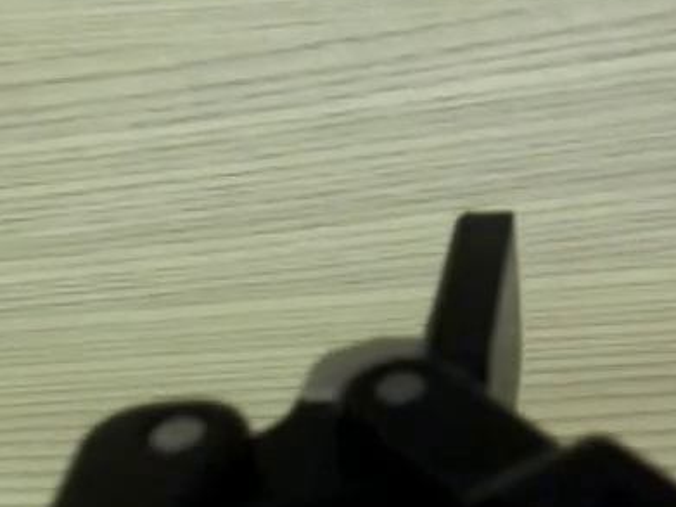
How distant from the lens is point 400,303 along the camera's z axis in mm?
358

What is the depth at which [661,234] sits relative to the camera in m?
0.33

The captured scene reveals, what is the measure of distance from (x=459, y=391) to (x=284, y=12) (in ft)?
0.72

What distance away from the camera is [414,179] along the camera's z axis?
0.34 m

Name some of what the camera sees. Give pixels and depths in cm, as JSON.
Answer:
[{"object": "worktop", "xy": [23, 26], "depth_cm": 33.7}]

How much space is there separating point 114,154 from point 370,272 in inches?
2.90

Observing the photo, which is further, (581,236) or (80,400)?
(80,400)

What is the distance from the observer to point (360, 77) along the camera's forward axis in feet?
1.06

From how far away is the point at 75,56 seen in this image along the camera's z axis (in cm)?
33.9

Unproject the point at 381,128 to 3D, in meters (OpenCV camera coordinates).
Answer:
(0.011, -0.032, 0.331)

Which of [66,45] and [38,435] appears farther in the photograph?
[38,435]

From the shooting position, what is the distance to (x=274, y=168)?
1.128 ft

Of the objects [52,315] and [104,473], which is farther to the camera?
[52,315]

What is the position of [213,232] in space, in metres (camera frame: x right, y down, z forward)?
(-0.032, -0.006, 0.358)

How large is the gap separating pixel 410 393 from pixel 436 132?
22.1cm

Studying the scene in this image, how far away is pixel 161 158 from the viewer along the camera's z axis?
349 millimetres

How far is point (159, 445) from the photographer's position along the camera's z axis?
11.1 centimetres

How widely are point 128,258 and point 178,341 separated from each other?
0.03 meters
